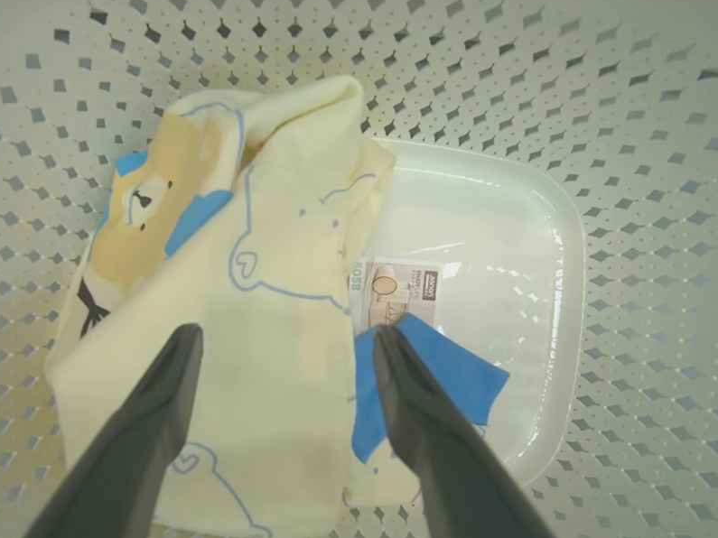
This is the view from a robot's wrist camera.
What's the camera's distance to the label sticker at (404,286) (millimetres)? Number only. 246
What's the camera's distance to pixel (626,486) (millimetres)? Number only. 197
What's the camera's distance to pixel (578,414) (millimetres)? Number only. 229
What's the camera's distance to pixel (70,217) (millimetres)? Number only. 173
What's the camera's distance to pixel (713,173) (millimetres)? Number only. 171
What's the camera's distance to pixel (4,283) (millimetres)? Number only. 151
